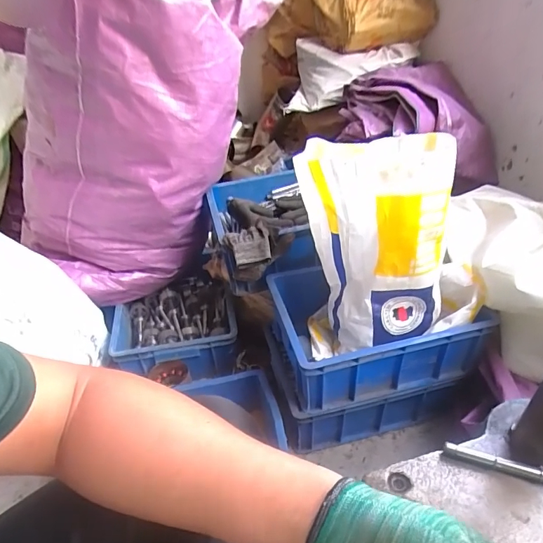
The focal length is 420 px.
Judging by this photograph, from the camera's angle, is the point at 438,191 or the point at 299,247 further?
the point at 299,247

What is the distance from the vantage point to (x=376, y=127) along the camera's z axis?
1.05 m

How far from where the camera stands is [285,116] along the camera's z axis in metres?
1.33

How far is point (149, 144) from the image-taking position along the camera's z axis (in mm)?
876

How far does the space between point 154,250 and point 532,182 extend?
93.8cm

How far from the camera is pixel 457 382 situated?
2.692ft

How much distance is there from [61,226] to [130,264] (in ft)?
0.53

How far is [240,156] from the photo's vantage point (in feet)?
4.96

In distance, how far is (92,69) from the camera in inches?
32.24

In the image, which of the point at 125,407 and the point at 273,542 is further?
the point at 125,407

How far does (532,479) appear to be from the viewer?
13.70 inches

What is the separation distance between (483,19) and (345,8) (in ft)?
1.12

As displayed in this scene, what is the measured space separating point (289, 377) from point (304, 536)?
0.63 meters

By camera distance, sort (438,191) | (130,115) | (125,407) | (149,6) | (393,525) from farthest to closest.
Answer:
1. (130,115)
2. (149,6)
3. (438,191)
4. (125,407)
5. (393,525)

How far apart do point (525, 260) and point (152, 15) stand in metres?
0.74

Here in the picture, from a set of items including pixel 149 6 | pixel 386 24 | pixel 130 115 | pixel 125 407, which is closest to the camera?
pixel 125 407

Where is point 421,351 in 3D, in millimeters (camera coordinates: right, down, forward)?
(283, 154, 750)

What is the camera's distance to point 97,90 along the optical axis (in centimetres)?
83.2

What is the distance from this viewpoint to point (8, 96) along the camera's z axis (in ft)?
3.66

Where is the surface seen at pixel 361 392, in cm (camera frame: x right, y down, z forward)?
(18.1, 24.5, 79.2)

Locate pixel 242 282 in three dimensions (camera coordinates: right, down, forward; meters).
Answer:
(-0.062, 0.031, 0.924)

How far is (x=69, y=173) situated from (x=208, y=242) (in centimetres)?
48.6

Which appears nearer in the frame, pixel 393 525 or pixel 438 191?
pixel 393 525
